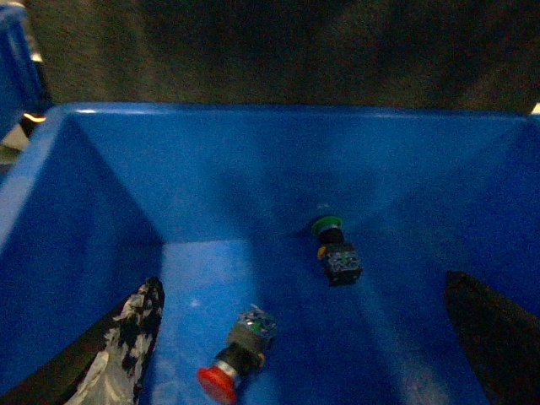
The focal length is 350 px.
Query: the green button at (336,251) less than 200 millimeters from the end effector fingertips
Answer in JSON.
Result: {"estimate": false}
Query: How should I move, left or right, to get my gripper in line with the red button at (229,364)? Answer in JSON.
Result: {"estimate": "left"}
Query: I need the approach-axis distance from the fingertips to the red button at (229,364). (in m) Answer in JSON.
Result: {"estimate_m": 0.091}
